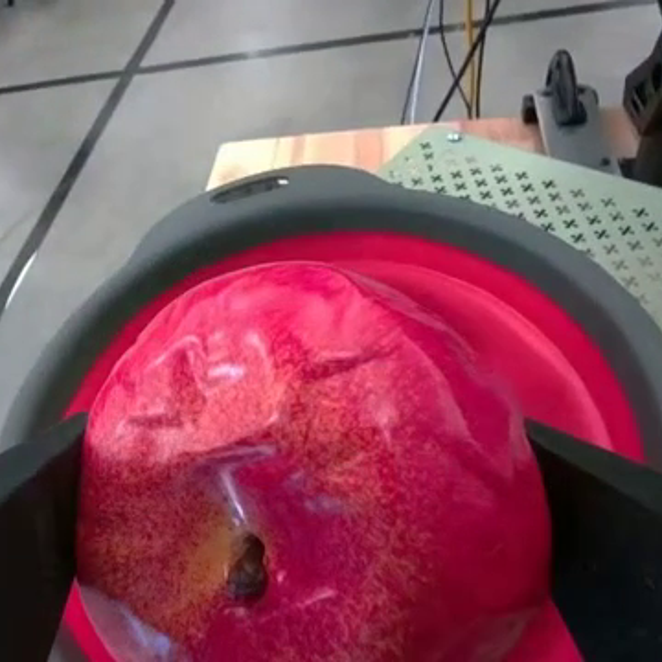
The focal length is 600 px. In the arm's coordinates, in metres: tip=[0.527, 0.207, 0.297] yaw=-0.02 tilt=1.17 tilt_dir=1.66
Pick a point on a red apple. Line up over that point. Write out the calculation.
Red apple: at (309, 458)
Spot straight below the gripper: (303, 440)
Offset right in the picture ≈ 0.003 m
Offset up in the picture ≈ -0.020 m
Picture right, in the arm's axes = (cos(yaw), sin(yaw)) = (cos(-0.02), sin(-0.02)) = (1.000, -0.020)
Picture up, in the arm's axes = (-sin(yaw), cos(yaw)) = (0.020, 1.000)
Move = offset right × picture right + offset up × picture up = 0.003 × (1.000, -0.020) + (-0.020) × (0.020, 1.000) = (0.003, -0.020) m
Goal = tip + move = (0.527, 0.207) + (0.003, -0.020) = (0.530, 0.187) m
Length of the move = √(0.003² + (-0.020)²) = 0.02022 m
Already lined up (within 0.02 m)? 0.02022 ≥ 0.02, so no
